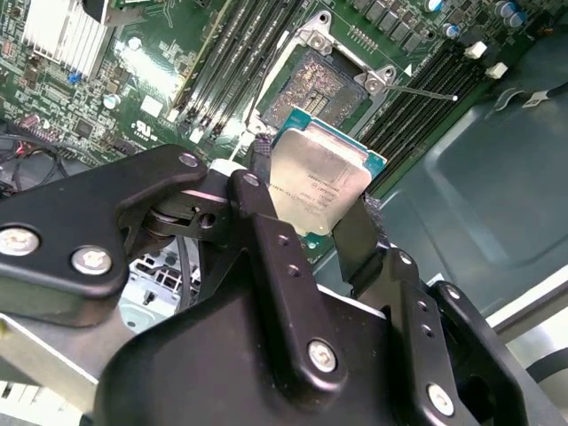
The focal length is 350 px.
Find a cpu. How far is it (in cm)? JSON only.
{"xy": [318, 182], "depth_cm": 14.6}
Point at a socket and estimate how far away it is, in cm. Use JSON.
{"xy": [318, 84], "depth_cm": 24.0}
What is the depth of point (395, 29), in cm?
21.9
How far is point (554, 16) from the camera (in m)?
0.215
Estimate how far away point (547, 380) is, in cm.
27.0
